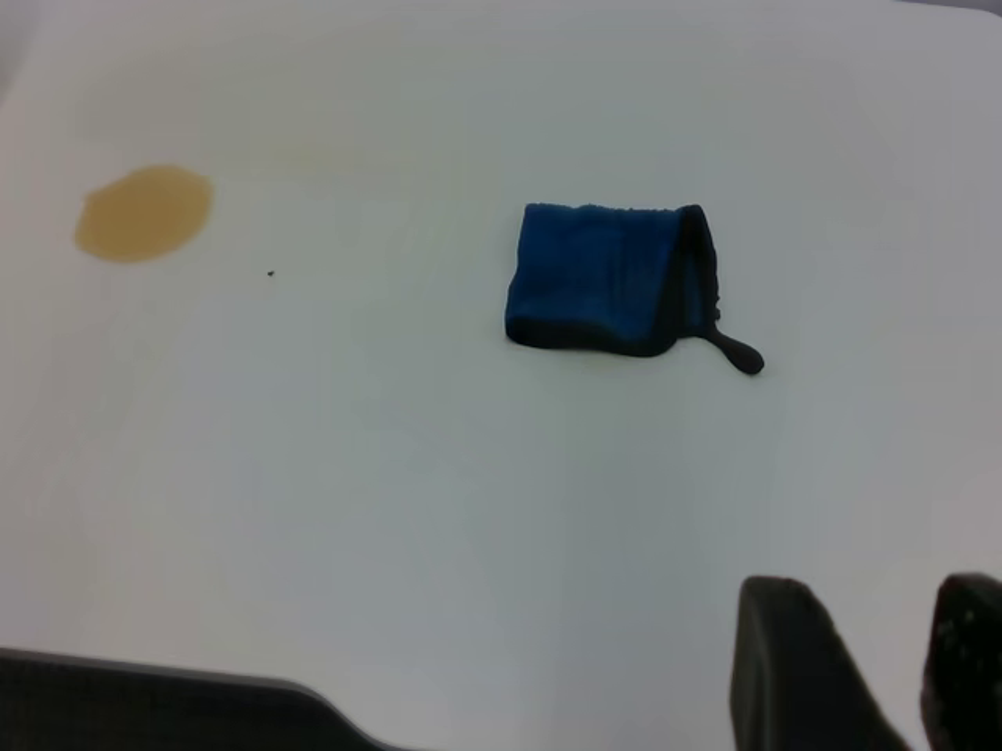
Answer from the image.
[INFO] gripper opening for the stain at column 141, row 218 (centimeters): 9.1
